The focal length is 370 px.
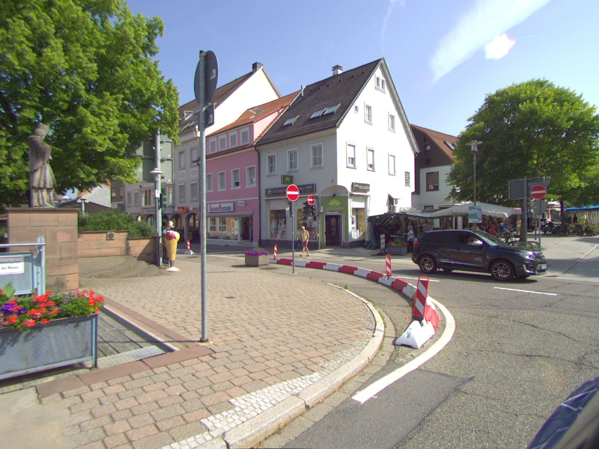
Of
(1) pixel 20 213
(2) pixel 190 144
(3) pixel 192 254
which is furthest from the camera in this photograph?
(2) pixel 190 144

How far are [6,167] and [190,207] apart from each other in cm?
2484

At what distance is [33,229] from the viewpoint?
6727mm

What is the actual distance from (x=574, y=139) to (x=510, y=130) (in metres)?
3.59

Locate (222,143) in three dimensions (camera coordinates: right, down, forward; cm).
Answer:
(-689, -692, 3258)

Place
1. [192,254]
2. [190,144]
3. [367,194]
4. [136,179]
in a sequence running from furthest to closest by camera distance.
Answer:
1. [190,144]
2. [367,194]
3. [192,254]
4. [136,179]

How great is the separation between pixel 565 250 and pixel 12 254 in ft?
82.2

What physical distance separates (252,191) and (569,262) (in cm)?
2028

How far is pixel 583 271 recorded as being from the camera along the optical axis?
14.8 metres

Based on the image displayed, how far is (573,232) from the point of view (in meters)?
34.9

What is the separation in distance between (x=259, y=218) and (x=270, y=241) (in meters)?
2.21

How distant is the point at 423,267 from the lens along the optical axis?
1408 cm

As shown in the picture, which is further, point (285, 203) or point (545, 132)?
point (285, 203)

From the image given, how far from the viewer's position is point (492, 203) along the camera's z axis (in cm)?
2430

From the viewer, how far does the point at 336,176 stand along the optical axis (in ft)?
77.6

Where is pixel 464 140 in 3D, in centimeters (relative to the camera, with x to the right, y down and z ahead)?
(971, -476, 2266)

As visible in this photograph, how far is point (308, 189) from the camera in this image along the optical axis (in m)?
25.1

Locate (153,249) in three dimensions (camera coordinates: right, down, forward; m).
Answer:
(-6.23, 1.00, 15.44)

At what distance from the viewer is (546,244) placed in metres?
25.0

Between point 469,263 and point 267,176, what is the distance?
1806 cm

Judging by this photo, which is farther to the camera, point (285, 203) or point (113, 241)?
point (285, 203)

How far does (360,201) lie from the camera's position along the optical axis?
26005 mm

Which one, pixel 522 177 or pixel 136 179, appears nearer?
pixel 136 179
